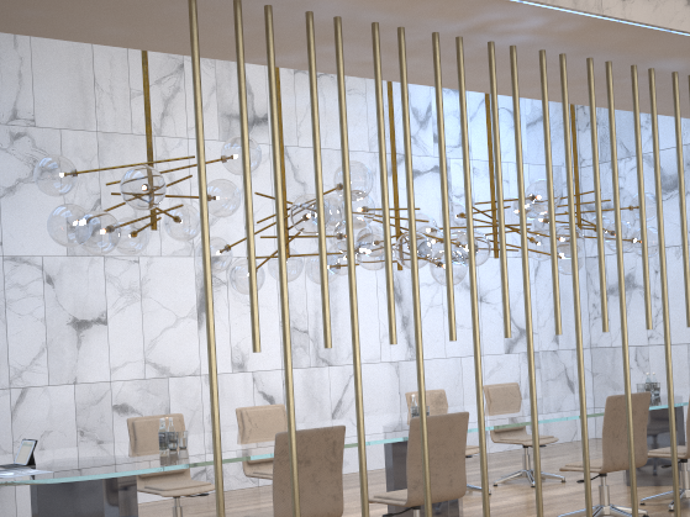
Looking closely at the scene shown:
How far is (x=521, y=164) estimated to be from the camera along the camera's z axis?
3695mm

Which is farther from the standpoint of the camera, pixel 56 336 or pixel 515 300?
pixel 515 300

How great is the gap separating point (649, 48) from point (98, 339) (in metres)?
7.90

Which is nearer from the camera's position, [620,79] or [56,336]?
[620,79]

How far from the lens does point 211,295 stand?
2.98 meters

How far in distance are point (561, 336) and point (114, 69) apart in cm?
688

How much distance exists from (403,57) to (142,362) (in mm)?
8209

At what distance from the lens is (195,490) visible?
8.43 metres

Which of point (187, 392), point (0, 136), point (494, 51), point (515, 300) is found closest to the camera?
point (494, 51)

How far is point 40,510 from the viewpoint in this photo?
6.81 metres

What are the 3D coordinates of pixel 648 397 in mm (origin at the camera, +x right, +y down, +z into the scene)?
(2312, 1060, 8201)

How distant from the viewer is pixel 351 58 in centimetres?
399

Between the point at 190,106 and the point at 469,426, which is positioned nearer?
the point at 469,426

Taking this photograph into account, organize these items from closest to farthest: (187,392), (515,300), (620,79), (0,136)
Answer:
(620,79)
(0,136)
(187,392)
(515,300)

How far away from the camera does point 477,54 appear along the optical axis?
4022mm

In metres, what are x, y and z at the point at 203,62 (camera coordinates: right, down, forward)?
(-1.51, -2.08, 11.92)

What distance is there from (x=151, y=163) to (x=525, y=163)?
7.95 metres

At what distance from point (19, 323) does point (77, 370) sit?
72cm

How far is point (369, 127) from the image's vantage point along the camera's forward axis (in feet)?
43.1

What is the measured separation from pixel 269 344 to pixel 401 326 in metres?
1.86

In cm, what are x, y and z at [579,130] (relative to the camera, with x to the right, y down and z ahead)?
(325, -177, 1519)

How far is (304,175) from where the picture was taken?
41.1 feet

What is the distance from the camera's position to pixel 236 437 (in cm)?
814
